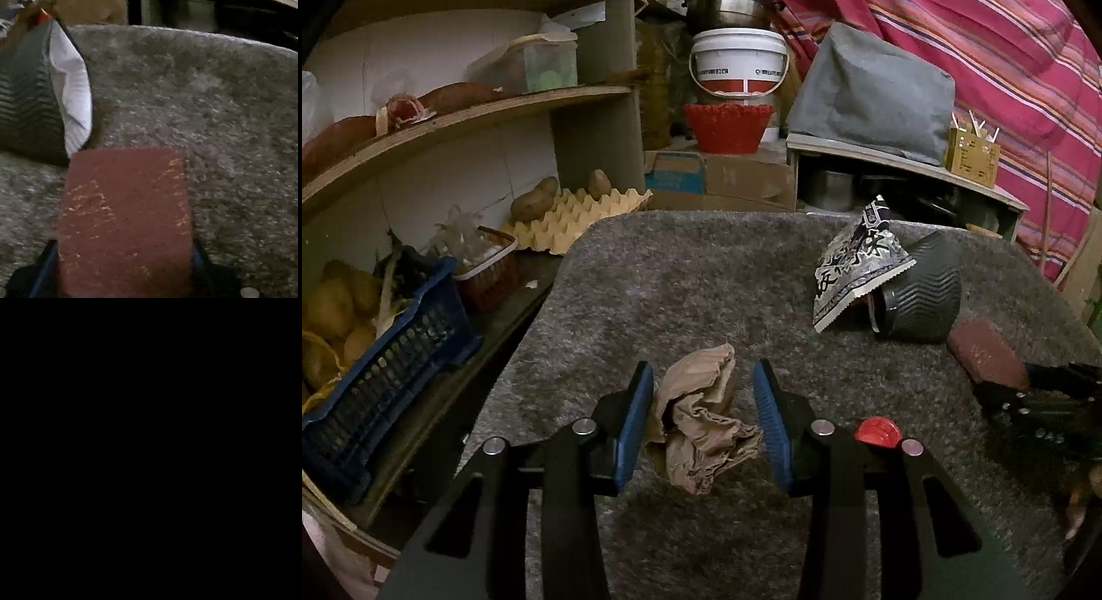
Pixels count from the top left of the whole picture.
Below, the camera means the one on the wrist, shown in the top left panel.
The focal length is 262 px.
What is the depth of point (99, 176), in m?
0.14
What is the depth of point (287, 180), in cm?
14.7
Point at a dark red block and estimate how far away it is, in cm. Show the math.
Pixel: (124, 223)
Opposite edges: (57, 225), (192, 225)
Apparent size = 192 − 57 = 135 px
Real size ≈ 6.4 cm
Distance = focal length × real size ÷ apparent size = 262 × 6.4 ÷ 135 = 12.4 cm
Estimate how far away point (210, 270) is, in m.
0.09
